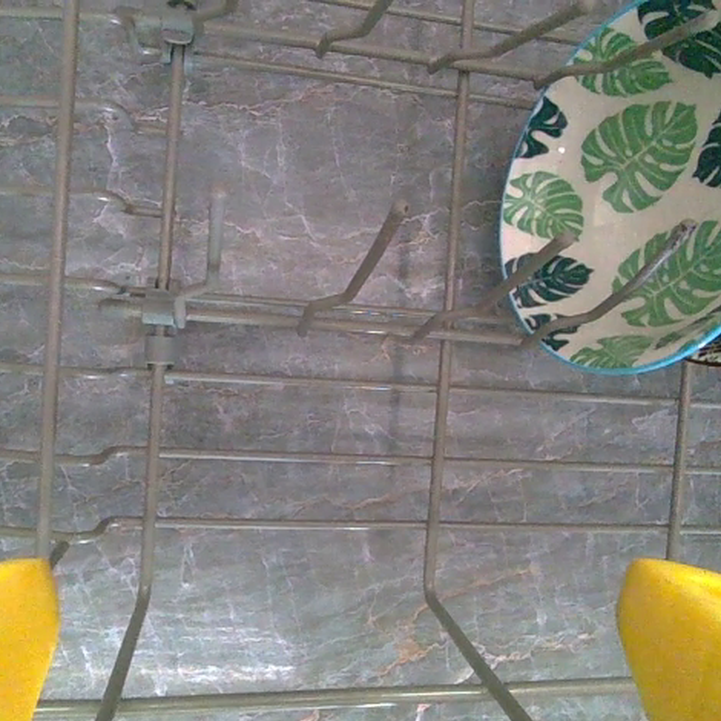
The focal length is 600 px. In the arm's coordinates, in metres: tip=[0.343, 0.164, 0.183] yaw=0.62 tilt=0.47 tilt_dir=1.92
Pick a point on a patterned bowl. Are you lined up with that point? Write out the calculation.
Patterned bowl: pixel (694, 131)
Spot straight below the gripper: (288, 453)
Gap right in the image ≈ 0.146 m
Gap up in the image ≈ 0.120 m
Image right, in the arm's axes = (cos(yaw), sin(yaw)) = (cos(0.62), sin(0.62)) = (0.814, 0.581)
Image up, in the arm's axes = (-sin(yaw), cos(yaw)) = (-0.581, 0.814)
Move = gap right × image right + gap up × image up = 0.146 × (0.814, 0.581) + 0.120 × (-0.581, 0.814) = (0.049, 0.183) m
New position = tip + move = (0.343, 0.164) + (0.049, 0.183) = (0.392, 0.347) m
Distance to move = √(0.049² + 0.183²) = 0.189 m
Lined up (within 0.02 m)? 0.189 ≥ 0.02, so no
